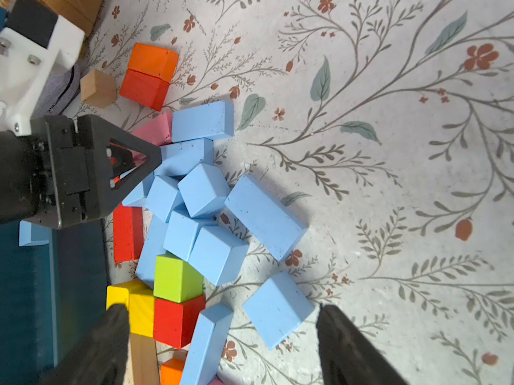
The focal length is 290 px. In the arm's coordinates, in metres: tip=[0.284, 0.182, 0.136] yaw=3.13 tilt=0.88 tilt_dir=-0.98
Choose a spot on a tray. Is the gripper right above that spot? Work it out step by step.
Tray: pixel (79, 272)
Spot straight below the gripper: (328, 275)
Gap right in the picture: about -0.206 m
Gap up in the picture: about -0.008 m
Picture right, in the arm's axes = (cos(yaw), sin(yaw)) = (cos(3.13), sin(3.13)) = (-1.000, 0.012)
Picture up, in the arm's axes = (-sin(yaw), cos(yaw)) = (-0.012, -1.000)
Move = gap right * picture right + gap up * picture up = -0.206 * (-1.000, 0.012) + (-0.008) * (-0.012, -1.000) = (0.206, 0.006) m
Goal = tip + move = (0.284, 0.182) + (0.206, 0.006) = (0.490, 0.188) m
Length of the move = sqrt(0.206^2 + 0.006^2) = 0.206 m
Lined up (within 0.02 m)? 0.206 >= 0.02, so no
